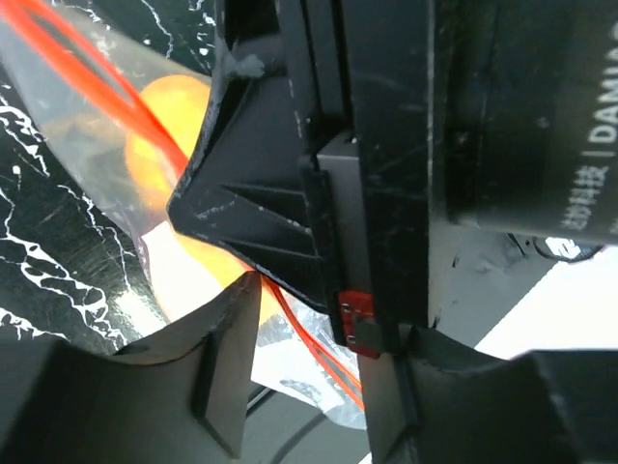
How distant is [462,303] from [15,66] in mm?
475

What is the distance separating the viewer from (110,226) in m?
0.327

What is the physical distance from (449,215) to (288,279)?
0.179 feet

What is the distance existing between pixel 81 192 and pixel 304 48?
0.327 metres

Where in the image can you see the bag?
(87,125)

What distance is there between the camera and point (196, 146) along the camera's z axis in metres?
0.106

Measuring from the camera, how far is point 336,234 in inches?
2.75

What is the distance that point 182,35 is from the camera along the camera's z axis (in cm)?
34.0

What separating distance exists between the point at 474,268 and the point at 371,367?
0.375m

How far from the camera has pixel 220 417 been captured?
8.4cm

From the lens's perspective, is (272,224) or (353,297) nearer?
(353,297)

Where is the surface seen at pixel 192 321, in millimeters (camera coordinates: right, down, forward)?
(-29, 21, 94)

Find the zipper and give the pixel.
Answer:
[310,338]

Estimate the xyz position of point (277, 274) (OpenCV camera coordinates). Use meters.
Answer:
(-0.010, 0.011, 0.111)

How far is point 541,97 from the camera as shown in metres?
0.047

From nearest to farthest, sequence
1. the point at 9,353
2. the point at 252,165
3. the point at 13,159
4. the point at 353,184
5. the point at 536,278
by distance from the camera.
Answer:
the point at 9,353 → the point at 353,184 → the point at 252,165 → the point at 13,159 → the point at 536,278

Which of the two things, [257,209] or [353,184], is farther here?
[257,209]

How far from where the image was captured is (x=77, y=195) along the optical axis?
1.050 ft

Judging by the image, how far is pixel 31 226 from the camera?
1.021ft
